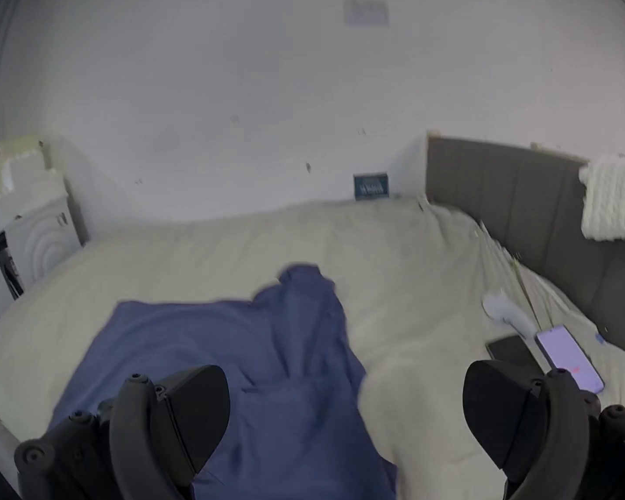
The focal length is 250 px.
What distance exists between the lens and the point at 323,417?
0.927 ft

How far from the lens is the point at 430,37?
2.805 feet

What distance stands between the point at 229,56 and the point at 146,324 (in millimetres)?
1171

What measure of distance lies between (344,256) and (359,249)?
0.183 feet

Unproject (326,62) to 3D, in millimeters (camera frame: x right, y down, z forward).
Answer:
(34, -877, 958)

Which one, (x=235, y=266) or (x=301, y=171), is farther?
(x=301, y=171)

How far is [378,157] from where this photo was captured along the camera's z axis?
1.162m

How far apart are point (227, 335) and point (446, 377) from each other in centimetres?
40.0

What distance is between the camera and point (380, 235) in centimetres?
76.4

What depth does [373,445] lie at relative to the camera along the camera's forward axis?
24.3 centimetres

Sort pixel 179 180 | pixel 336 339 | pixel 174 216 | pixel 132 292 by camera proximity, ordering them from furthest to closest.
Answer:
1. pixel 174 216
2. pixel 179 180
3. pixel 132 292
4. pixel 336 339

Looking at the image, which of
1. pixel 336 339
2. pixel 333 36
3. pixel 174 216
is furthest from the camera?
pixel 174 216

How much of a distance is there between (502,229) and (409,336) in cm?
45.1

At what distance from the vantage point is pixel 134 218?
1277mm

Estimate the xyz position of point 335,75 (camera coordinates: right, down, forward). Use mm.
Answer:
(82, -822, 985)

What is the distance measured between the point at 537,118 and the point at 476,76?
0.552 metres

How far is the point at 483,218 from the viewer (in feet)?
2.152

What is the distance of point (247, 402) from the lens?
308mm

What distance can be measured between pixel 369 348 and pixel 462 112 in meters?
1.301

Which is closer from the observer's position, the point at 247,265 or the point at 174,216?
the point at 247,265

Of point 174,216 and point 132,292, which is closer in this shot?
point 132,292

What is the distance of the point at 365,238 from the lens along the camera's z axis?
0.762 meters

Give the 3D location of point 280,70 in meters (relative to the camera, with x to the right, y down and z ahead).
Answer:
(-0.181, -0.834, 0.975)
